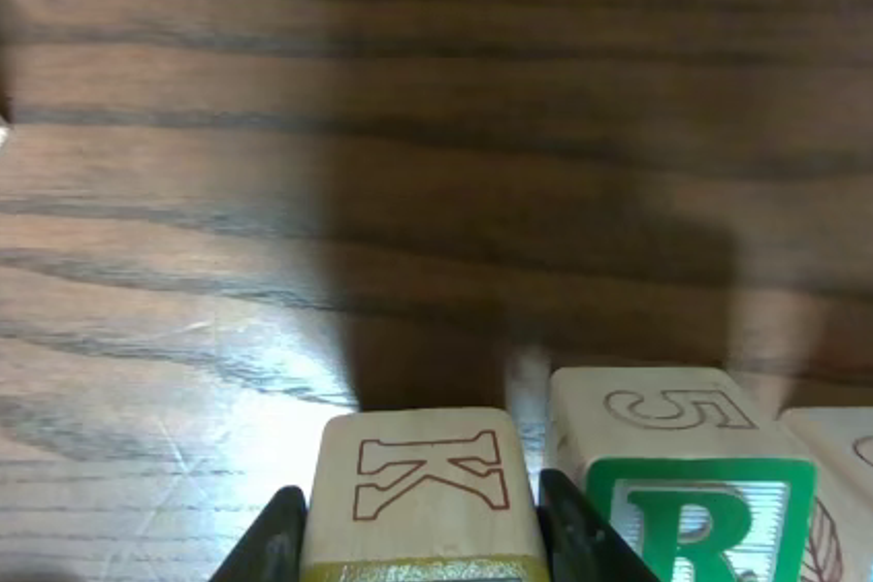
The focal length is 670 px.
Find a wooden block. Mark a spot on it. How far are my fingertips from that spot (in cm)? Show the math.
Where the fingertips would meet: at (404, 540), depth ≈ 9.5 cm
Wooden block: at (424, 552), depth ≈ 7.8 cm
Forward = object depth - fingertip depth = 7.8 - 9.5 = -1.7 cm
Right of the fingertips ≈ 0.2 cm
Down from the fingertips ≈ -0.5 cm
Distance = √(forward² + right² + down²) = √((-1.7)² + 0.2² + (-0.5)²) = 1.8 cm
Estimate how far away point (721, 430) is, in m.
0.093
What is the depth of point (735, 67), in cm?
10.1
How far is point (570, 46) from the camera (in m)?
0.102
